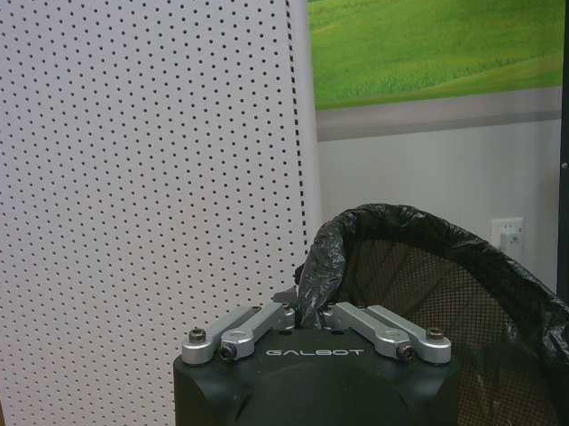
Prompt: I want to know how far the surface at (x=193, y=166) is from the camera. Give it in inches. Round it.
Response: 20

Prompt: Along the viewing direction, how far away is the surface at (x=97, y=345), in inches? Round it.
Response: 22

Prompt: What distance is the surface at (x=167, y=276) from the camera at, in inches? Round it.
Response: 21

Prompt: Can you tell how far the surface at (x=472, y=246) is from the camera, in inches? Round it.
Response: 11

